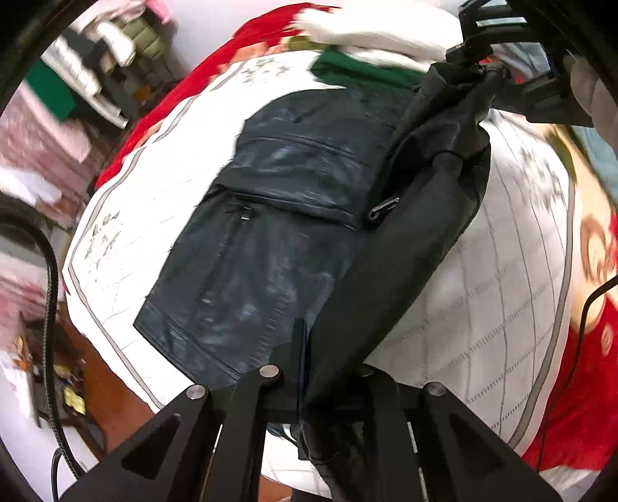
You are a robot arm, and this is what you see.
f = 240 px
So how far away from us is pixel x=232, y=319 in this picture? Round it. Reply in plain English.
About 23cm from the camera.

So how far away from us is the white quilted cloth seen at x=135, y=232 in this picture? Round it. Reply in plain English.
About 31cm from the camera.

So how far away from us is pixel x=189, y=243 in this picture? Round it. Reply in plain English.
About 27cm from the camera.

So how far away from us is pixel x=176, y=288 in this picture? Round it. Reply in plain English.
About 25cm from the camera.

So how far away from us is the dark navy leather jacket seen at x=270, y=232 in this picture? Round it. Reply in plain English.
About 26cm from the camera.

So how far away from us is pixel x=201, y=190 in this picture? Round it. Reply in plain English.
About 31cm from the camera.

